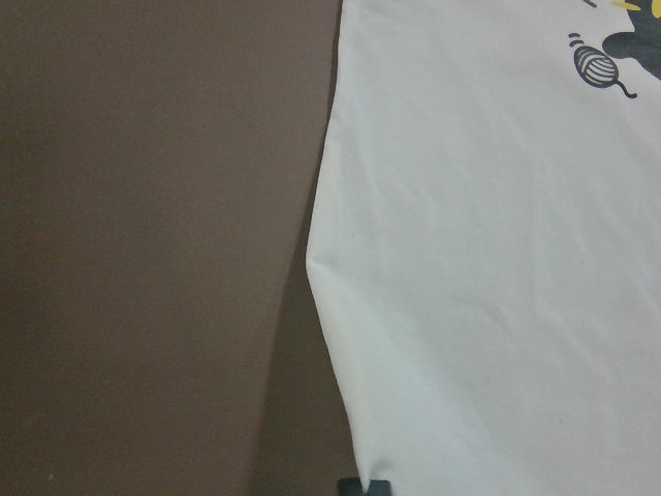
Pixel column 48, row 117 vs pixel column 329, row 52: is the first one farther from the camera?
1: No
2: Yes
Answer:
1
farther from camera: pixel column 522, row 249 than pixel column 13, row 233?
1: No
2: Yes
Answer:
2
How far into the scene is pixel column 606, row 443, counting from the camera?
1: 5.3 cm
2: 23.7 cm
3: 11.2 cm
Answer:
2
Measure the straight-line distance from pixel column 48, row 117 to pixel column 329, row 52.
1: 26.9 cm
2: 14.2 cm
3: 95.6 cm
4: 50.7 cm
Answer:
2
